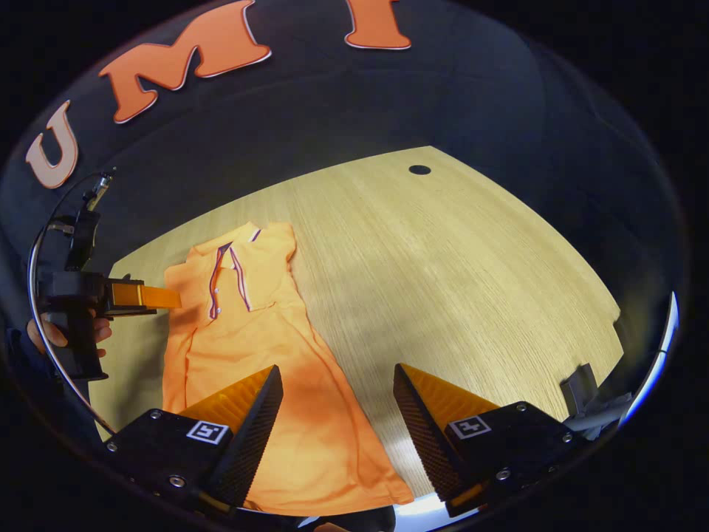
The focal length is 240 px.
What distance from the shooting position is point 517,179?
0.62 m

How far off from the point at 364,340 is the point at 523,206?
1.360 ft

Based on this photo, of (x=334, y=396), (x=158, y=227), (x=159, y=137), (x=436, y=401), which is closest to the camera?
(x=436, y=401)

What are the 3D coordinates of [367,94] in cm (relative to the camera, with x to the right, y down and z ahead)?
(4.2, -42.5, 38.8)

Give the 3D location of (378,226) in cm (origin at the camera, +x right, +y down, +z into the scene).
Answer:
(4.0, -7.3, 38.3)

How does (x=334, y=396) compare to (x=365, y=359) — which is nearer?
(x=334, y=396)

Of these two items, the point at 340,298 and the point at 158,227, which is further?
the point at 158,227

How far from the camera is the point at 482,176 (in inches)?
17.91

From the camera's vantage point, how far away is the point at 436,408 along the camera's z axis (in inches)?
3.47

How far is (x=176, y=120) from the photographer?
28.3cm

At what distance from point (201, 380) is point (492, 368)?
1.178ft

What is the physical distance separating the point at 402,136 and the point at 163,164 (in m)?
0.60

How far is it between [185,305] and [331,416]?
0.30 meters

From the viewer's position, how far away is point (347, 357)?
248 mm

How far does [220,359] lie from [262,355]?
0.211 feet

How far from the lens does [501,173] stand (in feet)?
2.24

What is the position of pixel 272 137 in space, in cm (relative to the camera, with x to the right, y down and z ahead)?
(-17.2, -32.7, 43.3)

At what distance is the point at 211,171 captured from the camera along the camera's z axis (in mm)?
440

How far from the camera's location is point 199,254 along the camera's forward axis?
0.40 metres

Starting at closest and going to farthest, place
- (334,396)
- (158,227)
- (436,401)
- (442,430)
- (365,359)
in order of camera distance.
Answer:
1. (442,430)
2. (436,401)
3. (334,396)
4. (365,359)
5. (158,227)

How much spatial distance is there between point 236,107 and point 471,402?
0.57 m

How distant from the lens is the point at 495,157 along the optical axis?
0.64m

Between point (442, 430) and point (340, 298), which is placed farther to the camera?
point (340, 298)
